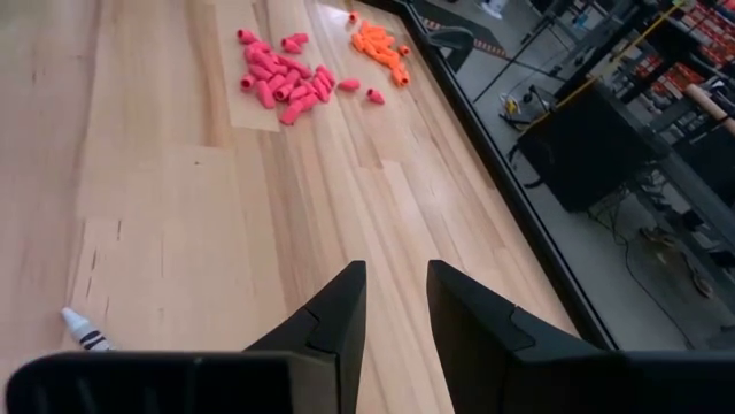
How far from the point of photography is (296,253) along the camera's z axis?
10.14 inches

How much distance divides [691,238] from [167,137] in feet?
9.41

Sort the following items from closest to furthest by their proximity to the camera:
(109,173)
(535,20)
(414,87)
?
(109,173), (414,87), (535,20)

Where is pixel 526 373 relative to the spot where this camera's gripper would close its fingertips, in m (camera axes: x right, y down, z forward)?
(0.013, 0.006, -0.055)

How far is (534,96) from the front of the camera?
112.90 inches

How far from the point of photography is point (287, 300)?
235mm

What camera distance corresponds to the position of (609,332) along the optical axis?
1.100 feet

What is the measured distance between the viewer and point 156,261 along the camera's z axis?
212 millimetres

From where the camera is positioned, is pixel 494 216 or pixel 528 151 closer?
pixel 494 216

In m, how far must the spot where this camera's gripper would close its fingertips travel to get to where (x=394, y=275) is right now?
0.18

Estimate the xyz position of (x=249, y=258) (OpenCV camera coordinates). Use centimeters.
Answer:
(-7.5, 3.2, 24.0)

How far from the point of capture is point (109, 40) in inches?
11.45

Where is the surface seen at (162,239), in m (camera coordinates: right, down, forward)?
(-0.121, 0.019, 0.220)

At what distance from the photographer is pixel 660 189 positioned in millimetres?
2331

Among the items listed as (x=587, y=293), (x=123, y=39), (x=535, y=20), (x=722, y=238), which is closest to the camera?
(x=123, y=39)

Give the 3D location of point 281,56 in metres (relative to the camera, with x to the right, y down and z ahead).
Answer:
(-0.083, -0.150, 0.368)

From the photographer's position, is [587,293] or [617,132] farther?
[617,132]

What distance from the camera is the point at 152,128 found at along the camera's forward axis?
0.859 feet

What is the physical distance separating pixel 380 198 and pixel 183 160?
16.0 cm

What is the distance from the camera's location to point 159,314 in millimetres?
197

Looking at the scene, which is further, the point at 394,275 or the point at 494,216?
the point at 494,216

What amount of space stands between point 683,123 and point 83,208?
9.246 ft

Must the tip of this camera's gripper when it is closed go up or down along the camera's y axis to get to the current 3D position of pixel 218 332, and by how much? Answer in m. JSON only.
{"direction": "down", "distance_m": 0.050}

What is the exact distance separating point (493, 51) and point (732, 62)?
154.4 cm

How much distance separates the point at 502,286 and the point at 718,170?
2369 millimetres

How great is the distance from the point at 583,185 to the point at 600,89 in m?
0.53

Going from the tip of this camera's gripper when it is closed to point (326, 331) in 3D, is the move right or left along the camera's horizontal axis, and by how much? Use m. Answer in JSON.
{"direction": "left", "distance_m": 0.017}
